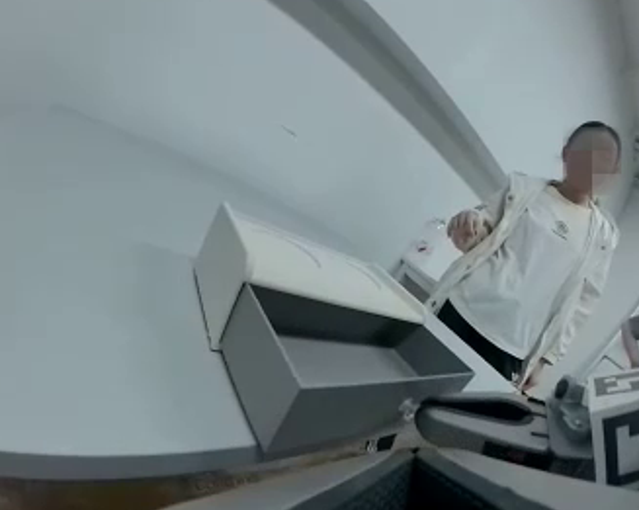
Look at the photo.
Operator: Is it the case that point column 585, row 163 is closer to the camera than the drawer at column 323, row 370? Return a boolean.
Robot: false
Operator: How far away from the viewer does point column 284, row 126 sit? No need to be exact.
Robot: about 109 cm
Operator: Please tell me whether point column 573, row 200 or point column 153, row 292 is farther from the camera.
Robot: point column 573, row 200
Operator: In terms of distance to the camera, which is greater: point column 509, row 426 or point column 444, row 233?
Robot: point column 444, row 233
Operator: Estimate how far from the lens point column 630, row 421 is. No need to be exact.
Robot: about 9 cm
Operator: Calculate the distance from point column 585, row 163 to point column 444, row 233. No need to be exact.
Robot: about 90 cm
